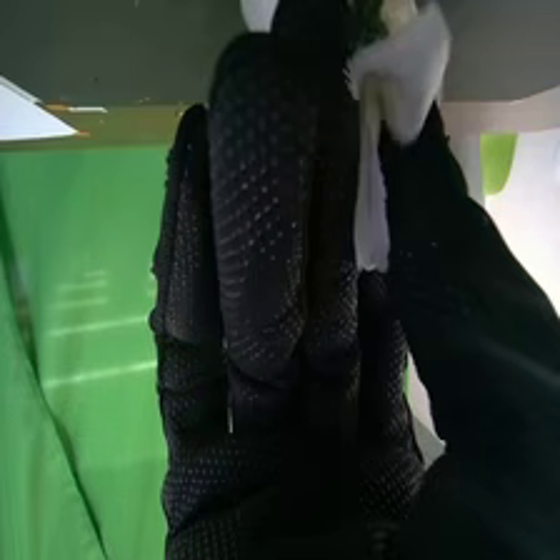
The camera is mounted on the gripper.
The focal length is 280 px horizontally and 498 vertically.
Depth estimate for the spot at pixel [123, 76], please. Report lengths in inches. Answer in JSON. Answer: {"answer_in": 6.8}
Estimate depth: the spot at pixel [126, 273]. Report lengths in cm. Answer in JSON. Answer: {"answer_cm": 111.6}
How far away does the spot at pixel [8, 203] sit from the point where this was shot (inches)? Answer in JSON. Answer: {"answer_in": 39.3}
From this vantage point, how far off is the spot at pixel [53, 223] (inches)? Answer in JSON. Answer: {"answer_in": 40.4}
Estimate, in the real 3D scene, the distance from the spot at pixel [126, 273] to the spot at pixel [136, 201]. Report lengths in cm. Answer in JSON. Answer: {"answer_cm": 16.9}
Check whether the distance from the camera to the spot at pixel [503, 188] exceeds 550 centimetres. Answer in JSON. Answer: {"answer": false}
